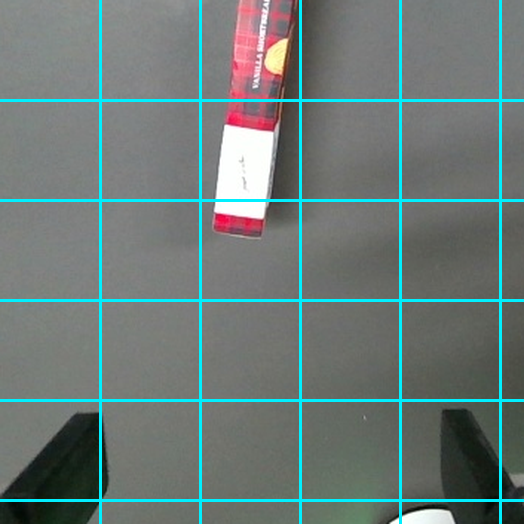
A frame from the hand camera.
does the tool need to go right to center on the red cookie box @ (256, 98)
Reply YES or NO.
NO

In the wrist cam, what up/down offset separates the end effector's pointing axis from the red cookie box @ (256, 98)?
10.5cm up

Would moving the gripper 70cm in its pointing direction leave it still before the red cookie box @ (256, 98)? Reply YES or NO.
NO

